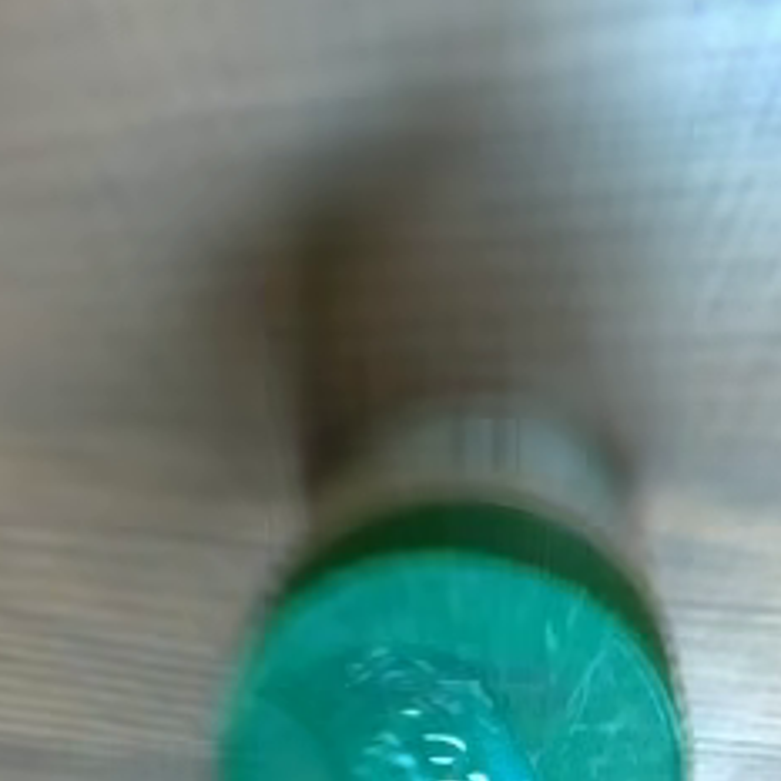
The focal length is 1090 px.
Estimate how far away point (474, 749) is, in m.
0.161
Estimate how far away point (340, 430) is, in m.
0.236
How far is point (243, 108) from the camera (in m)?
0.218
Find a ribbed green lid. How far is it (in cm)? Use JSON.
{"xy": [454, 772], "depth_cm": 16.2}
